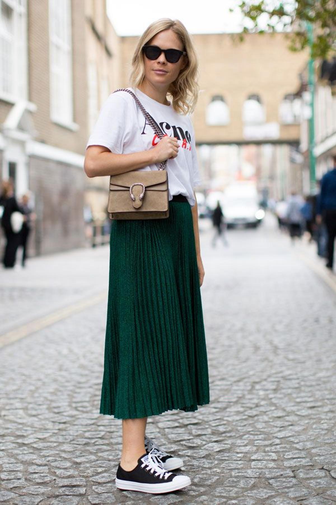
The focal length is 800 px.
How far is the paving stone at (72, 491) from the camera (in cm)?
311.9
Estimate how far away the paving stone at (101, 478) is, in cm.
327.9
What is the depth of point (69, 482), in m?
3.230
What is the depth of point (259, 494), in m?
3.061
